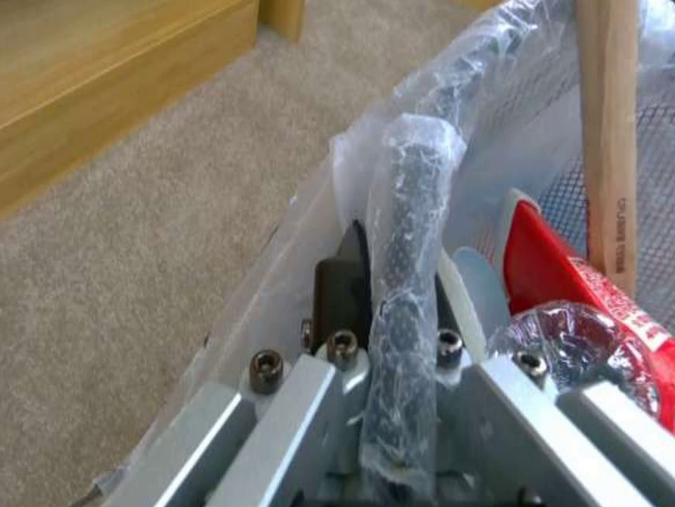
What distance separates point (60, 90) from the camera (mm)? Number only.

443

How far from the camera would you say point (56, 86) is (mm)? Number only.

445

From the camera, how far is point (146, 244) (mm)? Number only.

472

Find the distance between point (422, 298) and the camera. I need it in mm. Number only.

95

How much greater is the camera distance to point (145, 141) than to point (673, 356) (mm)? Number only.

429

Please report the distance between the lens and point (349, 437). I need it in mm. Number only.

90

